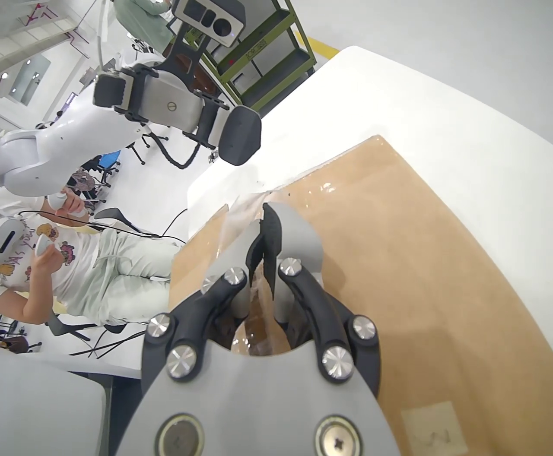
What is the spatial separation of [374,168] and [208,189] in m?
0.516

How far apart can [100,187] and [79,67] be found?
345.5 cm

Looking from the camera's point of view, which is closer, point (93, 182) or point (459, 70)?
point (459, 70)

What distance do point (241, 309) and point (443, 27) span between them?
1893 millimetres

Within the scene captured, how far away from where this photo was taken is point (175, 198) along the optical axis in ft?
6.461

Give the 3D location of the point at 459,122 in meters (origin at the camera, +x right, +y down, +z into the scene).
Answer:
(0.263, -0.133, 0.262)

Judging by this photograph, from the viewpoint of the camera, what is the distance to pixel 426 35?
1130 mm

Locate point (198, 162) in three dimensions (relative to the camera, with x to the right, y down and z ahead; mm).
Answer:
(-699, -557, 2019)

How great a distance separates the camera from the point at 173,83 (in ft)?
0.713

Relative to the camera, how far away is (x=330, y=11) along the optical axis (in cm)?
193.8

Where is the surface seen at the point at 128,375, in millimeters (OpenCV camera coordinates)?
(-353, 391, 483)

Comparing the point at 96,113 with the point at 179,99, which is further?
the point at 96,113

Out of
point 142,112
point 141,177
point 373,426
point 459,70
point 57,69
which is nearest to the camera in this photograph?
point 373,426

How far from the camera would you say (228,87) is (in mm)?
1452

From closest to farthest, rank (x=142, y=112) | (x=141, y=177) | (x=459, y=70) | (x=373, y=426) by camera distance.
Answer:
(x=373, y=426)
(x=142, y=112)
(x=459, y=70)
(x=141, y=177)

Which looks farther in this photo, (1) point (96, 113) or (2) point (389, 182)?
(1) point (96, 113)

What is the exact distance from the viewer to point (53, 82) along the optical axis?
13.038 ft

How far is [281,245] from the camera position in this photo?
0.090 meters

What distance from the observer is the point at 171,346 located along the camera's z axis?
61 millimetres

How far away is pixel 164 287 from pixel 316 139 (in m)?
0.746

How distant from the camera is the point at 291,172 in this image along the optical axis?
1.348 ft

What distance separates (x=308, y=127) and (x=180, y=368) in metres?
0.460

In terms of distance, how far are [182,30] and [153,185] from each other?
2543 mm
